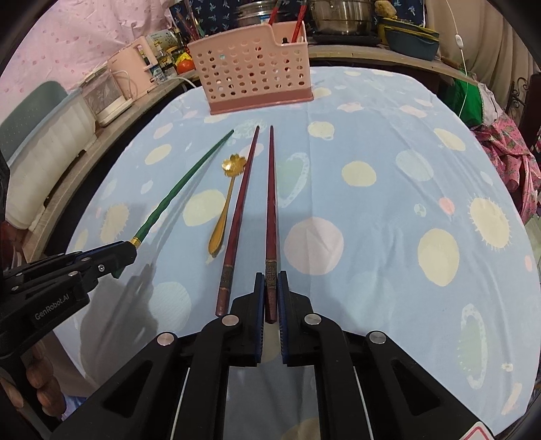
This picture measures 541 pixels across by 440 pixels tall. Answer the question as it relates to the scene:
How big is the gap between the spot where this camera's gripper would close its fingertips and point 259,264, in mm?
30

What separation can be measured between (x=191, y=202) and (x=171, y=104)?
43.1 centimetres

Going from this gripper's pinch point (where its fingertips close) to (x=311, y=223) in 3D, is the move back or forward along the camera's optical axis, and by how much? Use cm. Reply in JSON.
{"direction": "forward", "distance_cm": 3.8}

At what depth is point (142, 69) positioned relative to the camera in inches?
20.04

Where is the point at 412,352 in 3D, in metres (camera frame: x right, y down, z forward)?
(0.093, 0.082, 0.097)

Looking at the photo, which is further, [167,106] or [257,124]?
[167,106]

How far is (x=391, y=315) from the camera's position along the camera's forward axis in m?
0.116

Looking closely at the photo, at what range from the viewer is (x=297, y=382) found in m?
0.105

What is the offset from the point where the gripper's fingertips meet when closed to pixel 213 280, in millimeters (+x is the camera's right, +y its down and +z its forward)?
(-47, 5, 28)

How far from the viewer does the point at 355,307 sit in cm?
12.5

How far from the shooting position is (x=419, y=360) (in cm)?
9.2

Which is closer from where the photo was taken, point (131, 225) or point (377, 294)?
point (377, 294)

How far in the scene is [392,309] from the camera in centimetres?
11.7

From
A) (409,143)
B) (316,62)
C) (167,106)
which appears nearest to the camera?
(409,143)

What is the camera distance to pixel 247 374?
11.3cm

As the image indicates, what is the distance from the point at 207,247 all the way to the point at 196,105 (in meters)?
0.362

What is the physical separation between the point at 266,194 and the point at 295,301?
0.122 meters

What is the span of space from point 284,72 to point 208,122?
15.0 cm

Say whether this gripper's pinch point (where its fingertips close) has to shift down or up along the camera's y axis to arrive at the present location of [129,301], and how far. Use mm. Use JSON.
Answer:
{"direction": "down", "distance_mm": 34}

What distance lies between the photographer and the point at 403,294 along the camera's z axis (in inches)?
4.74

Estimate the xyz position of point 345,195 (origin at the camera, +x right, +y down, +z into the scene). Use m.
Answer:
(0.065, -0.028, 0.176)

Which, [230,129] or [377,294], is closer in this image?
[377,294]

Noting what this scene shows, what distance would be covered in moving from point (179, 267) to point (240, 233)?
0.062m

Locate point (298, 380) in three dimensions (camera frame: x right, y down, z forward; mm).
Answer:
(17, 96, 105)

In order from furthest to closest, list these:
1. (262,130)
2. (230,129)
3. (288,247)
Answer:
(230,129), (262,130), (288,247)

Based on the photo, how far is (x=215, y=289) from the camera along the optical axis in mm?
152
